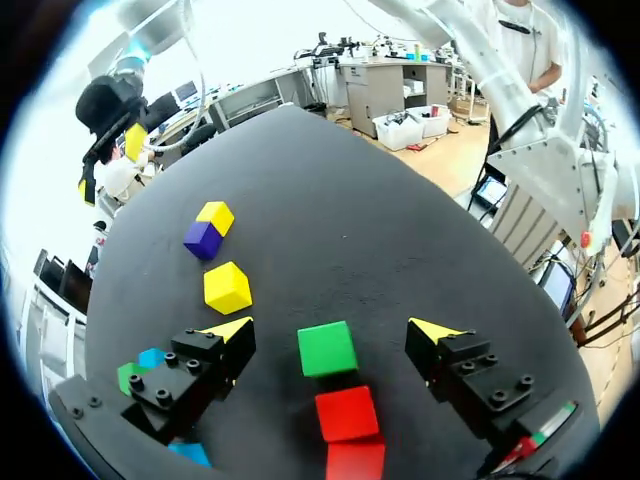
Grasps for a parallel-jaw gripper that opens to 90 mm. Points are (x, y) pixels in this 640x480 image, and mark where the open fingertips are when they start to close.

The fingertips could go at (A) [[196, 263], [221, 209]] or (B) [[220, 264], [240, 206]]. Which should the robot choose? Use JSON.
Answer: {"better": "A", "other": "slips"}

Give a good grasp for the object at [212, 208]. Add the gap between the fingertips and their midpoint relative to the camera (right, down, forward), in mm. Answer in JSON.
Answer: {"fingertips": [[195, 265], [237, 208]], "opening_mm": 88, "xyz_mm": [-132, -11, 221]}

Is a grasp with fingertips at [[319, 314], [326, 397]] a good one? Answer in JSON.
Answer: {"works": true}

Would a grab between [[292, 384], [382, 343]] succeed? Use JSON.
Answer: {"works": true}

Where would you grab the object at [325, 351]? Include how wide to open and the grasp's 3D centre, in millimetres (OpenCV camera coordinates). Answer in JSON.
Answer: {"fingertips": [[294, 360], [371, 344]], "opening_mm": 54, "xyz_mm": [2, 75, 131]}

